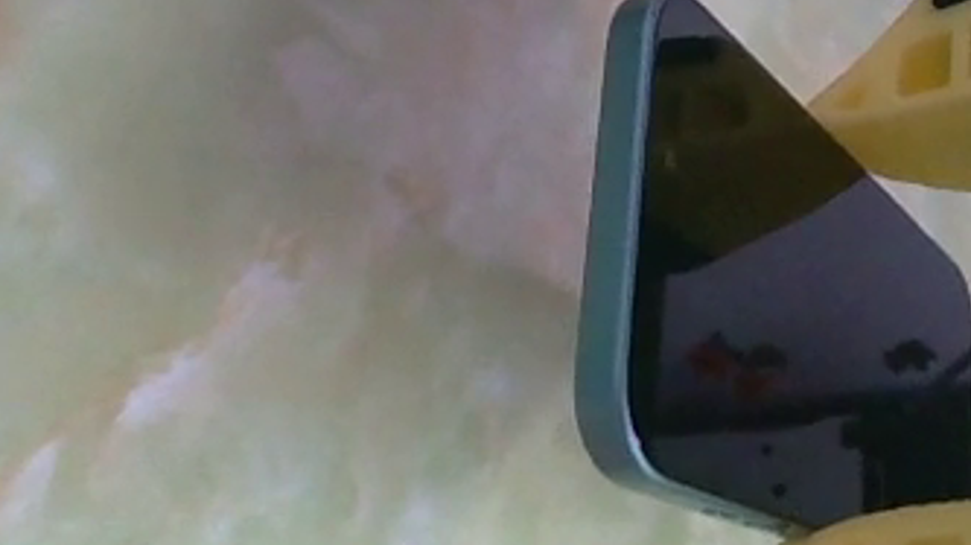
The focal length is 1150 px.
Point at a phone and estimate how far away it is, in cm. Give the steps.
Position in the image: (777, 324)
Opposite edges: (777, 83), (777, 528)
Size in the image = 528 − 83 = 445 px
True size ≈ 7.0 cm
Depth = focal length × true size ÷ size in the image = 1150 × 7.0 ÷ 445 = 18.1 cm
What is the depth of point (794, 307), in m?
0.183
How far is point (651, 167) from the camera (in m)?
0.151
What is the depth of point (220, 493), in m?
0.171
